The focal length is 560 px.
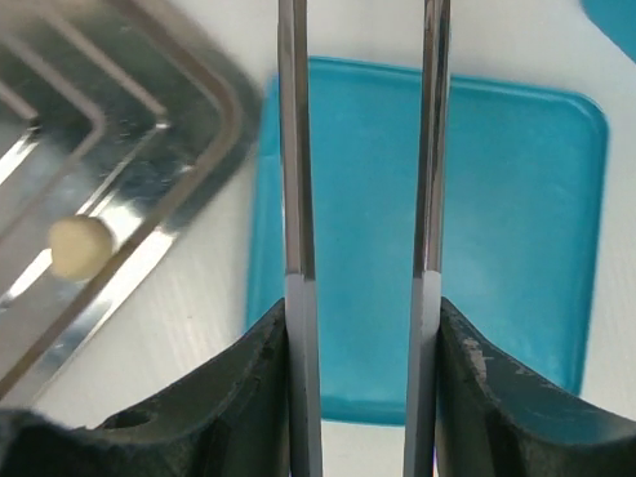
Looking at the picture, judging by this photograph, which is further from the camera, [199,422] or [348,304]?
[348,304]

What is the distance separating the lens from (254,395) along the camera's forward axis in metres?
0.085

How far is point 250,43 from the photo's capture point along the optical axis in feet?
0.962

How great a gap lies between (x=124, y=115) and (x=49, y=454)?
0.277 m

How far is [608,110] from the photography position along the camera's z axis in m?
0.301

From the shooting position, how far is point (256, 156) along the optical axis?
0.290 m

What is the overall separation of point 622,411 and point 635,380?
0.064 ft

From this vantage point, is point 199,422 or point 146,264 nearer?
point 199,422

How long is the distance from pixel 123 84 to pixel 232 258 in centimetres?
10.4

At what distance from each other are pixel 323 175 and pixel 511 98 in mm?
112

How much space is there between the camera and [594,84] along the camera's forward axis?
0.986ft

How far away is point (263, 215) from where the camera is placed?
293mm

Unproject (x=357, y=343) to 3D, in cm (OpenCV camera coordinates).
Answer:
(2.2, 5.6, 29.7)

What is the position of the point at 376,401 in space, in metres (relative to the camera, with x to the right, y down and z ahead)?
(0.032, 0.088, 0.298)

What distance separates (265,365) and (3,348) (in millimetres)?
248

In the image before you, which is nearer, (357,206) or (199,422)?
(199,422)

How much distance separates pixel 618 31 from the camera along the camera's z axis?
289 millimetres

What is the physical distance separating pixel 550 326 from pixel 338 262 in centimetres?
12.5

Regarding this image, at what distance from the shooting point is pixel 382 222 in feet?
0.971

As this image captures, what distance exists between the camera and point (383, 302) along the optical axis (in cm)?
29.7

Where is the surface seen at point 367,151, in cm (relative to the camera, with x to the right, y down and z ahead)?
(2.7, -4.6, 29.5)
